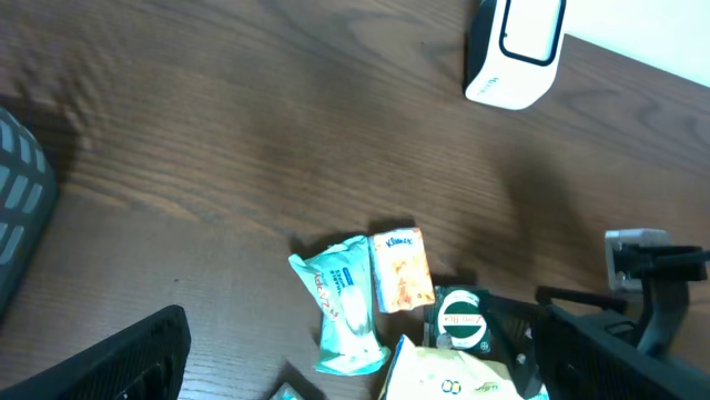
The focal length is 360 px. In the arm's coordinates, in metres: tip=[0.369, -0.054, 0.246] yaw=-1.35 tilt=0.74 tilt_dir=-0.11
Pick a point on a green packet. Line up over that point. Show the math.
Green packet: pixel (334, 273)
Spot straight below the gripper: (276, 297)
Offset right in the picture ≈ 0.045 m
Offset up in the picture ≈ 0.022 m
Picture right, in the arm's axes = (cos(yaw), sin(yaw)) = (cos(-1.35), sin(-1.35)) = (0.219, -0.976)
Picture up, in the arm's axes = (-sin(yaw), cos(yaw)) = (0.976, 0.219)
Move = offset right × picture right + offset up × picture up = 0.045 × (0.219, -0.976) + 0.022 × (0.976, 0.219) = (0.031, -0.039) m
New position = tip + move = (0.369, -0.054) + (0.031, -0.039) = (0.400, -0.093) m
Length of the move = √(0.031² + (-0.039)²) = 0.050 m
Lined up before the move (within 0.02 m)? 0.050 ≥ 0.02, so no
